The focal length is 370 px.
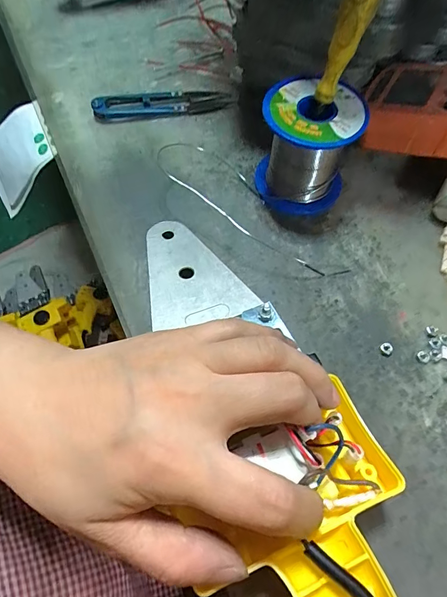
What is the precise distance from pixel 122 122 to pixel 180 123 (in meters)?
0.05

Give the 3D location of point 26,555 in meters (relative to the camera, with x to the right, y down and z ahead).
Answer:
(-0.129, 0.168, 0.245)

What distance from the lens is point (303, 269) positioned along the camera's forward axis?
25.5 centimetres

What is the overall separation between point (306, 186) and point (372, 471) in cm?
18.7

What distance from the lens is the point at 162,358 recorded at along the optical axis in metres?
0.15

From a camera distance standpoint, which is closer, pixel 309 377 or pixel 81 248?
pixel 309 377

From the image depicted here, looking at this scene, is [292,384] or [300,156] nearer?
[292,384]

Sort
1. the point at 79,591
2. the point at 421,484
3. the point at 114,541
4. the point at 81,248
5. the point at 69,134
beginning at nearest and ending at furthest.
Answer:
the point at 114,541 < the point at 421,484 < the point at 79,591 < the point at 69,134 < the point at 81,248

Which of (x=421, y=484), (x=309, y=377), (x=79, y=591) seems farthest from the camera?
(x=79, y=591)

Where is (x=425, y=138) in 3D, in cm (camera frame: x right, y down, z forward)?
(14.0, -11.1, 25.9)

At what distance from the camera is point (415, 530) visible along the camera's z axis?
18.5 cm

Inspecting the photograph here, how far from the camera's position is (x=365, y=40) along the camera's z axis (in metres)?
0.25

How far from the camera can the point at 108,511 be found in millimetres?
133

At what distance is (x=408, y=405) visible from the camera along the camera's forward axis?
213 millimetres

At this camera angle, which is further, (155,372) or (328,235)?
(328,235)

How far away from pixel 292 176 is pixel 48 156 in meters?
0.20

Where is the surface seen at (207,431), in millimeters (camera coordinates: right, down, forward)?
(-6, 49, 139)

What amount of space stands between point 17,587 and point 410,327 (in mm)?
294

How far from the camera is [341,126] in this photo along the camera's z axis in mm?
231

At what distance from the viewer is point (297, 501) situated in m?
0.13

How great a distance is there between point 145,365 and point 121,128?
24.0 centimetres

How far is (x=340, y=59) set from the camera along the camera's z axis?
0.22m

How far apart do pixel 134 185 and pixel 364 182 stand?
17.7 centimetres
